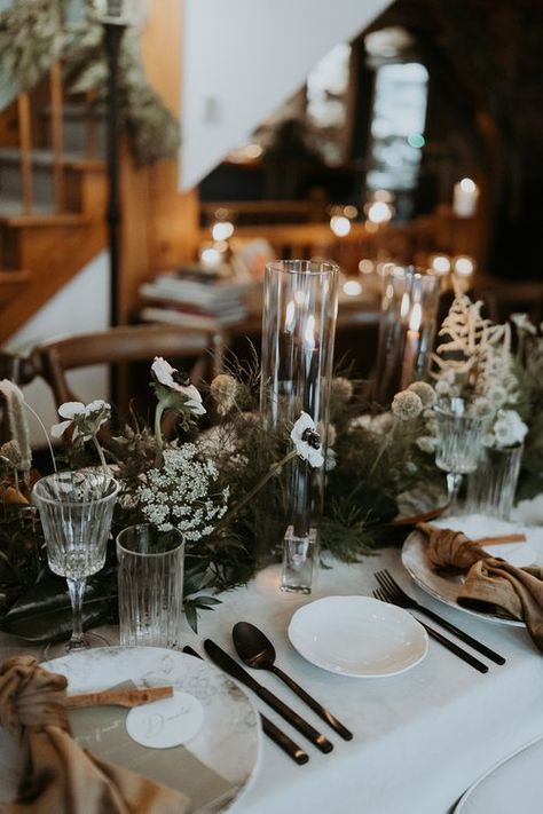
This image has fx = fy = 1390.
**Question:** How long is the tall glass candle cylinder at pixel (299, 390) at its longest point? Use m. Number only.
**Answer:** 0.34

**Question:** How long would the cut crystal wine glass at pixel (76, 534) be if I held it up to a ruler? Use m. Number only.
**Answer:** 0.16

**Question:** Ignore everything else; how wide is the tall glass candle cylinder at pixel (299, 390)? Use m. Number only.
**Answer:** 0.07

**Question:** Judging from the image, how far is the black fork at pixel (414, 605) from the cut crystal wine glass at pixel (76, 534)? Use m. Number only.
**Answer:** 0.38

**Question:** Give me the depth of the black fork at pixel (414, 605). Use m. Number only.
**Answer:** 1.44

**Question:** What is the distance between the camera and the cut crystal wine glass at pixel (76, 534)? Use m. Number only.
**Answer:** 1.27

